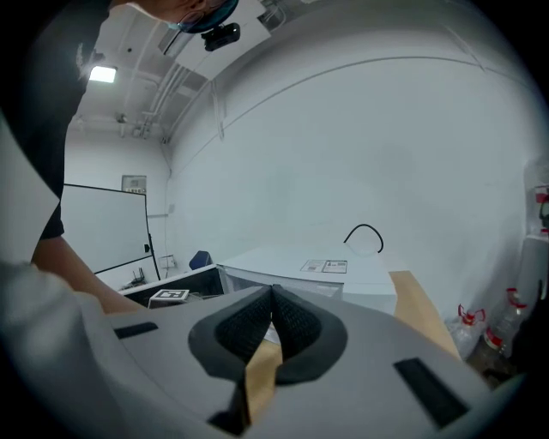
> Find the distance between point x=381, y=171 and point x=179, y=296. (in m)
0.875
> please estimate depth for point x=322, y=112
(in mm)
628
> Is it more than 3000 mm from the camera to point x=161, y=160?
no
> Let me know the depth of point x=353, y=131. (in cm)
56.1
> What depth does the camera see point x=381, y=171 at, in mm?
521
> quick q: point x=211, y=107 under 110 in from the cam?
yes
